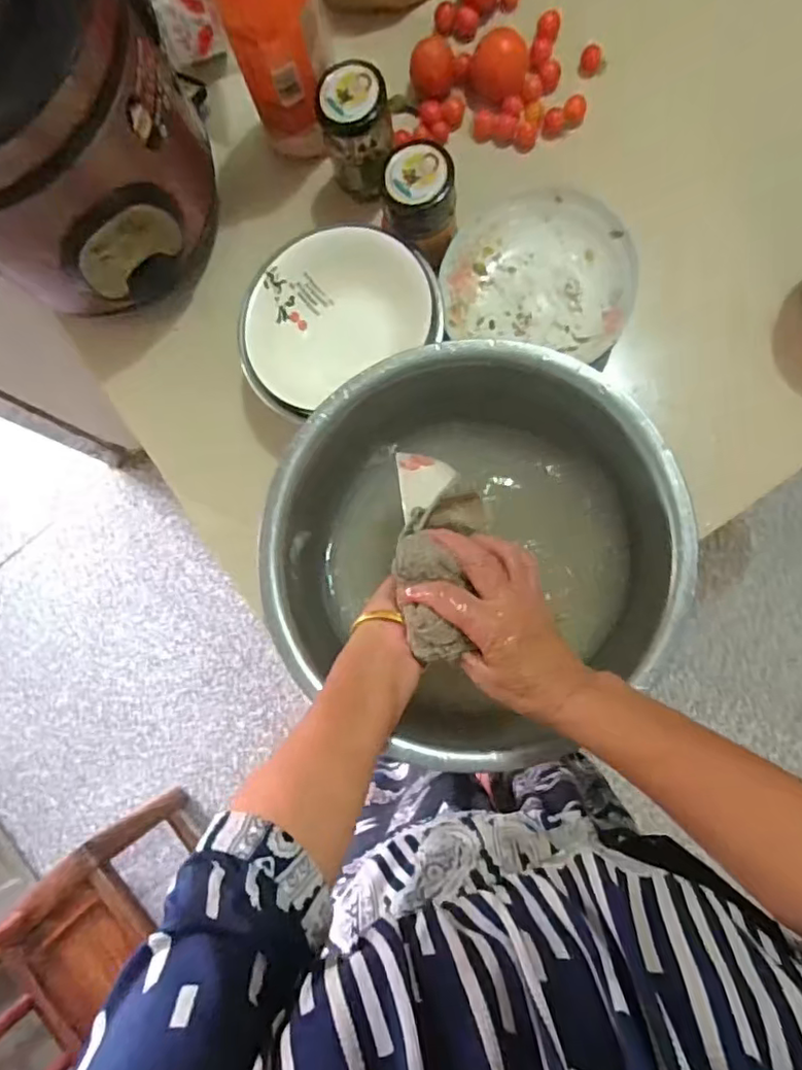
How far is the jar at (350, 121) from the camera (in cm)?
55.4
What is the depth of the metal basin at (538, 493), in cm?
52.8
